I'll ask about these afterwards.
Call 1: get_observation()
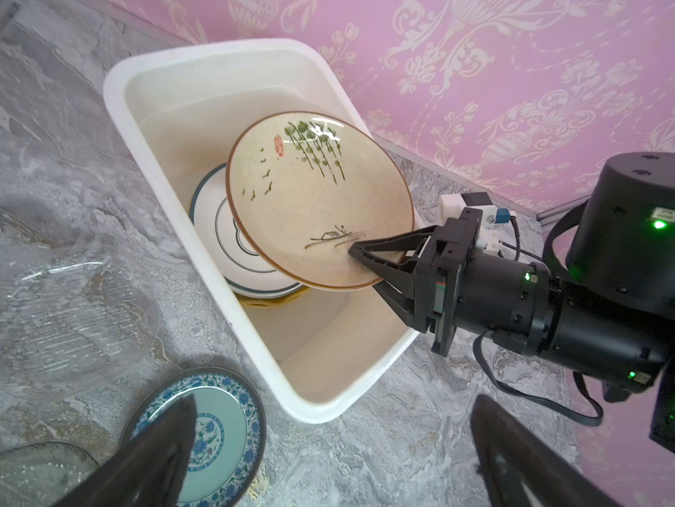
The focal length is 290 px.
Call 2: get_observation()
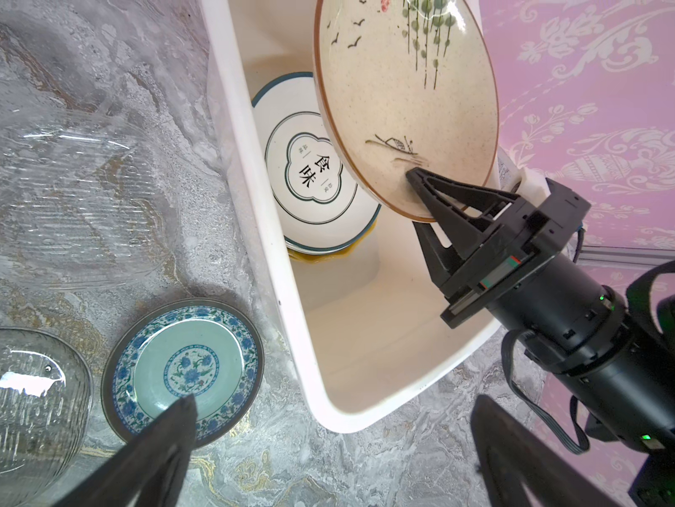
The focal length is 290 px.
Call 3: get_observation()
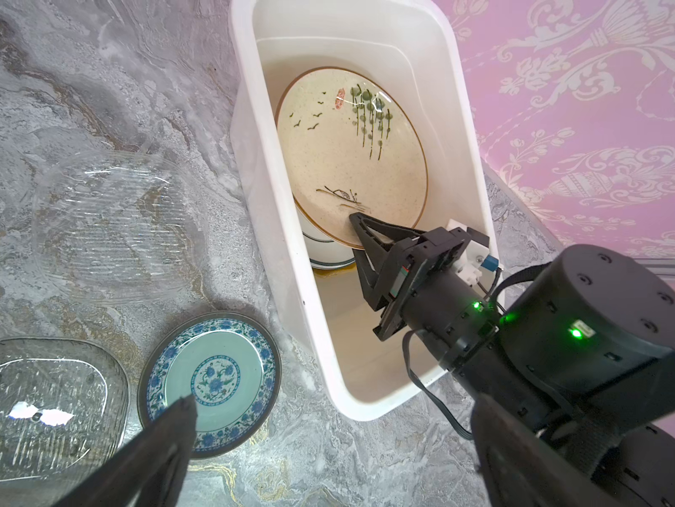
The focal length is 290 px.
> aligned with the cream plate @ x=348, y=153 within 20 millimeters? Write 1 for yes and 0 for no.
0
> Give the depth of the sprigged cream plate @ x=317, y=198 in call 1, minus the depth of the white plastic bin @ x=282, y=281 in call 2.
118 millimeters
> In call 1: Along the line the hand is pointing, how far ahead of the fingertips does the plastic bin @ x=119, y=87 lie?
approximately 198 millimeters
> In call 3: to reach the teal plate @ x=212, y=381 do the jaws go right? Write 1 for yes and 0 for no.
0
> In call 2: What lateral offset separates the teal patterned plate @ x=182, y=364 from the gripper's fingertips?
160 millimeters to the left
